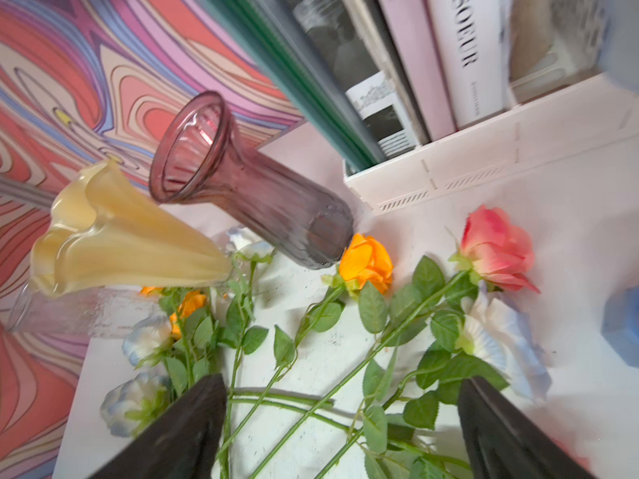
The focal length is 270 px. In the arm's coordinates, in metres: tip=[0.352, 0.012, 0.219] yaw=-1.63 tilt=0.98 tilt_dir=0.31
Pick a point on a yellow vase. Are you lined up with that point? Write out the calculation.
Yellow vase: pixel (113, 240)
Spot straight below the gripper: (441, 378)
Error right in the picture ~ -0.277 m
Error up in the picture ~ 0.117 m
Picture right, in the arm's axes = (cos(yaw), sin(yaw)) = (cos(-1.63), sin(-1.63)) = (-0.059, -0.998)
Picture up, in the arm's axes = (-sin(yaw), cos(yaw)) = (0.998, -0.059)
Move = error right * picture right + error up * picture up = -0.277 * (-0.059, -0.998) + 0.117 * (0.998, -0.059) = (0.133, 0.270) m
New position = tip + move = (0.352, 0.012) + (0.133, 0.270) = (0.485, 0.282) m
Length of the move = sqrt(0.133**2 + 0.270**2) = 0.301 m
Lined up (within 0.02 m)? 0.301 >= 0.02, so no
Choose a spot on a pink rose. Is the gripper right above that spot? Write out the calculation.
Pink rose: pixel (497, 245)
Spot straight below the gripper: (441, 378)
Error right in the picture ~ 0.063 m
Error up in the picture ~ 0.100 m
Picture right, in the arm's axes = (cos(yaw), sin(yaw)) = (cos(-1.63), sin(-1.63)) = (-0.059, -0.998)
Picture up, in the arm's axes = (-sin(yaw), cos(yaw)) = (0.998, -0.059)
Move = error right * picture right + error up * picture up = 0.063 * (-0.059, -0.998) + 0.100 * (0.998, -0.059) = (0.096, -0.069) m
New position = tip + move = (0.352, 0.012) + (0.096, -0.069) = (0.448, -0.057) m
Length of the move = sqrt(0.096**2 + (-0.069)**2) = 0.118 m
Lined up (within 0.02 m)? 0.118 >= 0.02, so no
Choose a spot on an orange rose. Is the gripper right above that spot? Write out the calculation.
Orange rose: pixel (366, 263)
Spot straight below the gripper: (441, 378)
Error right in the picture ~ -0.066 m
Error up in the picture ~ 0.107 m
Picture right, in the arm's axes = (cos(yaw), sin(yaw)) = (cos(-1.63), sin(-1.63)) = (-0.059, -0.998)
Picture up, in the arm's axes = (-sin(yaw), cos(yaw)) = (0.998, -0.059)
Move = error right * picture right + error up * picture up = -0.066 * (-0.059, -0.998) + 0.107 * (0.998, -0.059) = (0.111, 0.060) m
New position = tip + move = (0.352, 0.012) + (0.111, 0.060) = (0.463, 0.072) m
Length of the move = sqrt(0.111**2 + 0.060**2) = 0.126 m
Lined up (within 0.02 m)? 0.126 >= 0.02, so no
